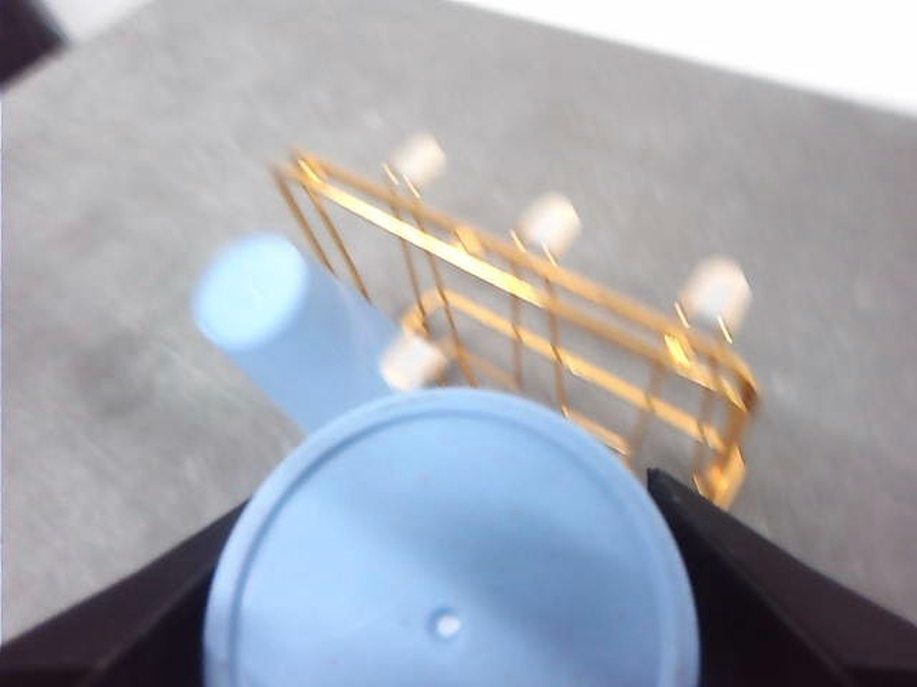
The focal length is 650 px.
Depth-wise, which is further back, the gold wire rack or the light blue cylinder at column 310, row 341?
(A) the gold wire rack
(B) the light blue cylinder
A
